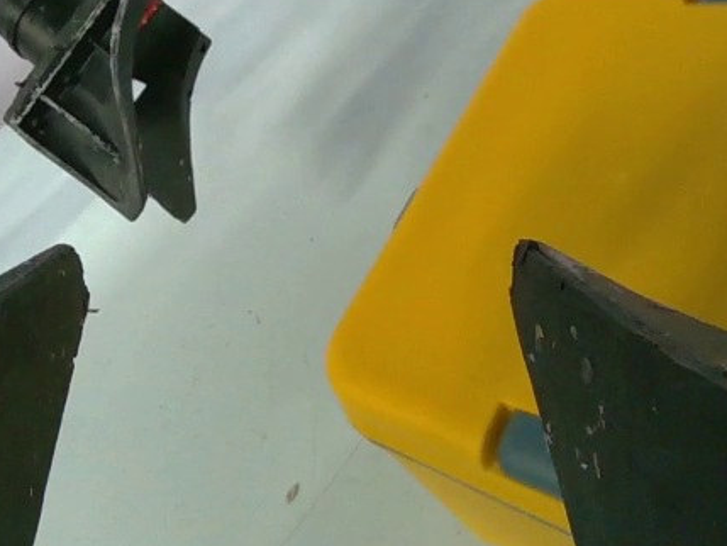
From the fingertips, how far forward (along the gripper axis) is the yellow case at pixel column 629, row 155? Approximately 79 mm.
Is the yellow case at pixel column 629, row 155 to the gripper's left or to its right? Right.
